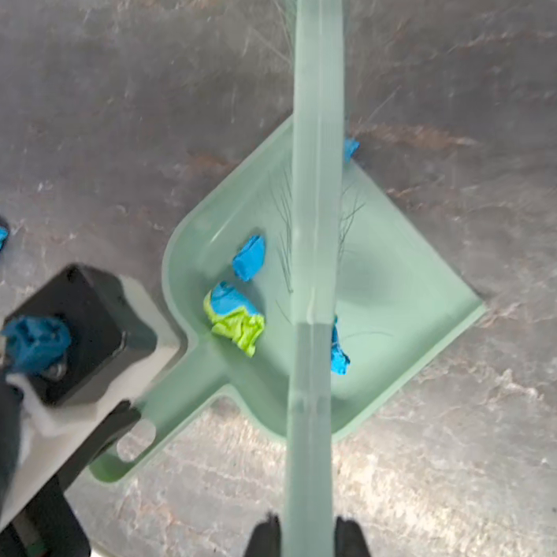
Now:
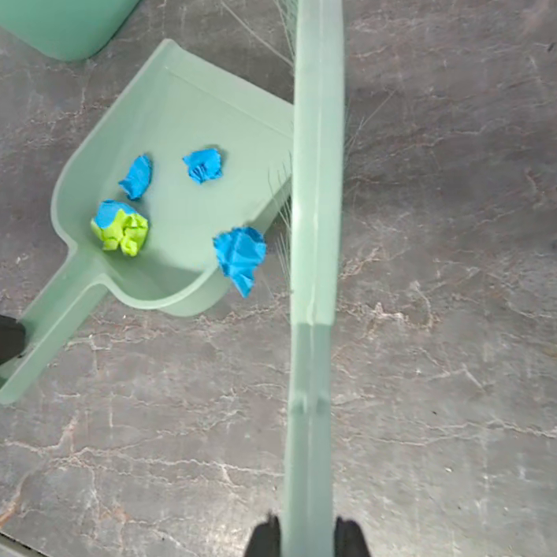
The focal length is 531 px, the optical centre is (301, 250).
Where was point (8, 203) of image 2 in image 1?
[24, 108]
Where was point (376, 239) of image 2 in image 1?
[518, 291]
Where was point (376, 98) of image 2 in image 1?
[551, 102]
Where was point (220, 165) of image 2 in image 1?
moved
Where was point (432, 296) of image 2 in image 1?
out of view
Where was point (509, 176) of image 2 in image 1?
out of view
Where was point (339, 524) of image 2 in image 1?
on the gripper
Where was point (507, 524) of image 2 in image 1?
out of view
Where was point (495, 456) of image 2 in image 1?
out of view
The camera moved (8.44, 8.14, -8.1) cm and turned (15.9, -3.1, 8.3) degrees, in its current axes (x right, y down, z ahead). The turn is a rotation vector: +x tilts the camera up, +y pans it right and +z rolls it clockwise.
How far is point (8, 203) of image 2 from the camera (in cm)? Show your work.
In image 1: (24, 108)
Lens distortion: small, but non-square pixels can throw off triangulation
Depth by eye ≈ 48.1 cm
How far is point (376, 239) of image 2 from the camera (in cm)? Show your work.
In image 1: (518, 291)
Lens distortion: small
Corrected for the turn = (518, 291) rotated by (-15.9, 3.1, -8.3) degrees = (581, 411)
Parallax in x = 581 - 376 = 205 px
Pixels from centre = 581 - 301 = 280 px
Depth = (focal length · move right - pixels from centre · move ahead) / parallax = (531 · 8.44 - 280 · (-8.1)) / 205 = (4481.64 - (-2268)) / 205 = 6749.64 / 205 = 32.9 cm
